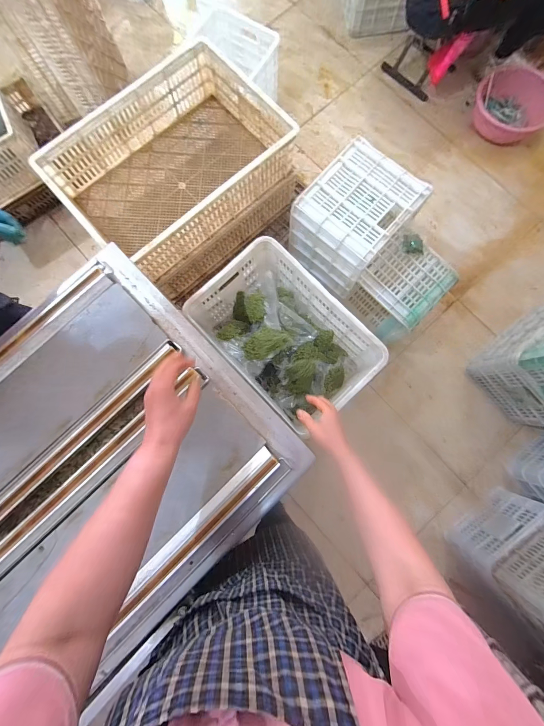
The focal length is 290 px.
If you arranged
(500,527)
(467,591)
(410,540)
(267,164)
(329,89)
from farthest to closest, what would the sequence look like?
(329,89) → (467,591) → (500,527) → (267,164) → (410,540)

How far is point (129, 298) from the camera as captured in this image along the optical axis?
59.6cm

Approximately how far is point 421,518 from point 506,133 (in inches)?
73.19

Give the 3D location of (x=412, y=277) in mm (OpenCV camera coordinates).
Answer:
(511, -312, 1059)

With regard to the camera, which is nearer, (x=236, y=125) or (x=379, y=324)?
(x=236, y=125)

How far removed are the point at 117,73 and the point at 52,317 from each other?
5.351 feet

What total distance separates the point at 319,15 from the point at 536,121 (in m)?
1.255

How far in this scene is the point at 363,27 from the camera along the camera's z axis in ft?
4.965

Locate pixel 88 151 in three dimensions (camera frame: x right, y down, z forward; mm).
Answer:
(-555, -643, 877)

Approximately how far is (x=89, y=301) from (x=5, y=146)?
945mm

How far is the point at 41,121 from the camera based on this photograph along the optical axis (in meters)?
1.425

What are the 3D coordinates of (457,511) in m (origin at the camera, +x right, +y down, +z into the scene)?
(0.796, 0.636, 1.255)

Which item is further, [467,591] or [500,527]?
[467,591]

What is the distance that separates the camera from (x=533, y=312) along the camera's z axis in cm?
129.9

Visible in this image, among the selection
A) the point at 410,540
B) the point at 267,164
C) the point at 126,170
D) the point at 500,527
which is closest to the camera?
the point at 410,540

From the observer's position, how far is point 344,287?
1.103m

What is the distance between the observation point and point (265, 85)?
132.4 centimetres

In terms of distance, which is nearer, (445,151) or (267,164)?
(267,164)

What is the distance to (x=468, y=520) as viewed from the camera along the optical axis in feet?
3.956

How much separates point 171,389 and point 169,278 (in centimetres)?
64.5

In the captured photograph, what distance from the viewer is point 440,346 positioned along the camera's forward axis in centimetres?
134.8

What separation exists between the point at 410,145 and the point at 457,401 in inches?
50.48

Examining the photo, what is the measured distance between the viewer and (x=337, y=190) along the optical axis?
0.922 metres
